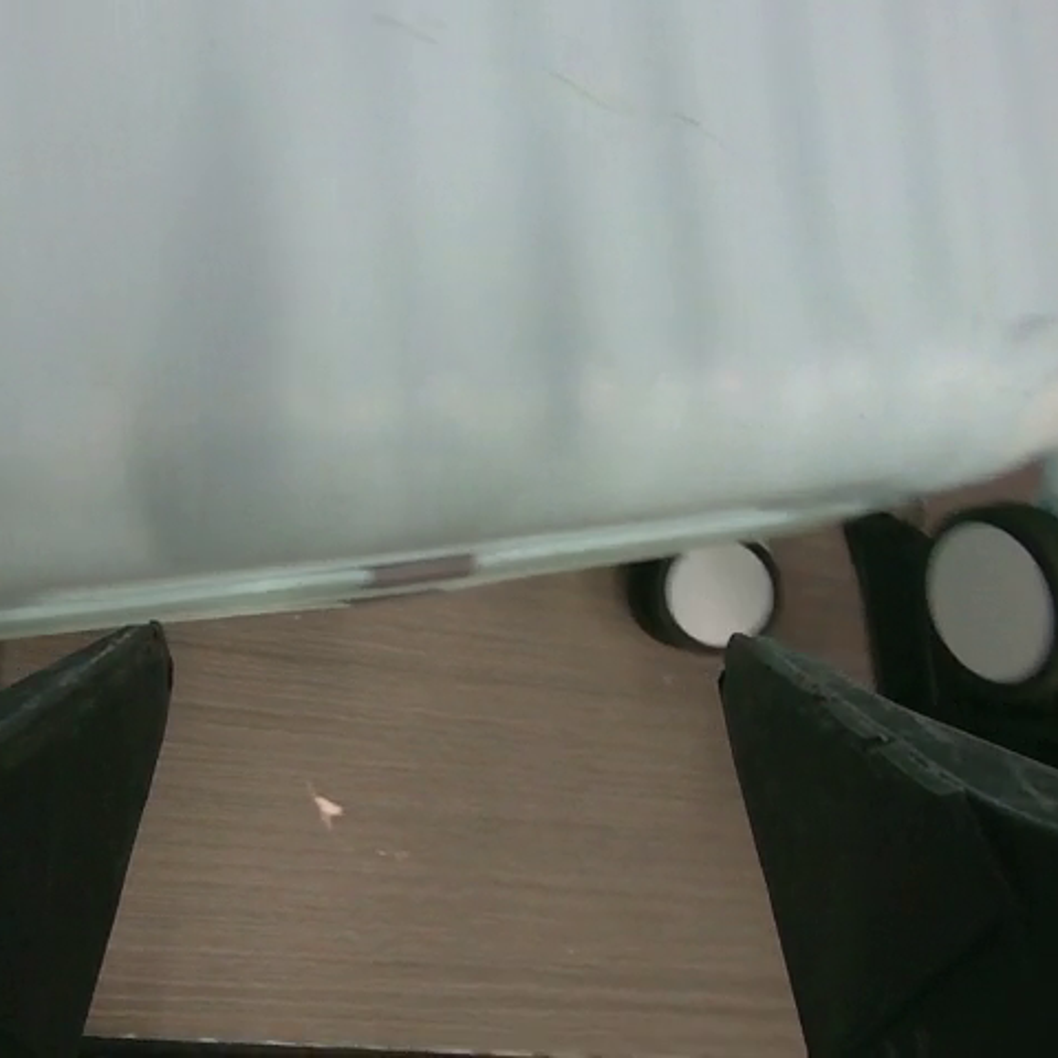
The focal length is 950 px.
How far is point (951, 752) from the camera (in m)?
0.09
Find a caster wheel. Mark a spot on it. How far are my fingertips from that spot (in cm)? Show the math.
Where the fingertips would meet: pixel (439, 649), depth ≈ 14.9 cm
Caster wheel: pixel (1015, 616), depth ≈ 26.4 cm
Ahead = object depth − fingertip depth = 26.4 − 14.9 = 11.5 cm
Right of the fingertips ≈ 15.8 cm
Down from the fingertips ≈ 0.5 cm
Straight-line distance = √(ahead² + right² + down²) = √(11.5² + 15.8² + 0.5²) = 19.5 cm
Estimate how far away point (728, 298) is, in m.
0.20
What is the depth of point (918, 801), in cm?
8.7
